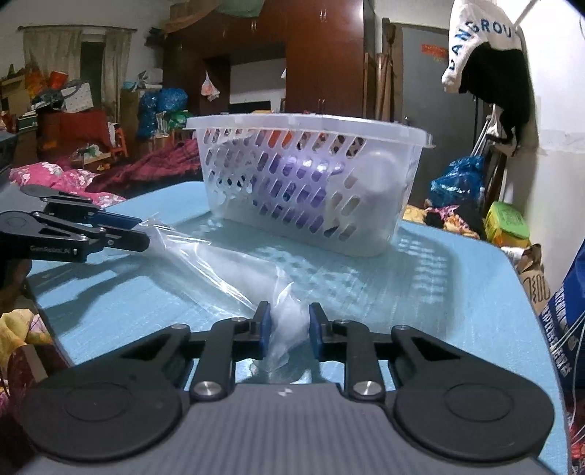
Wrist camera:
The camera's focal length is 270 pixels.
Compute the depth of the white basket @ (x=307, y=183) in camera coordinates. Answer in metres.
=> Close to 0.26 m.
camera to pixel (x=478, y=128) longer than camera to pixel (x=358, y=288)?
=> yep
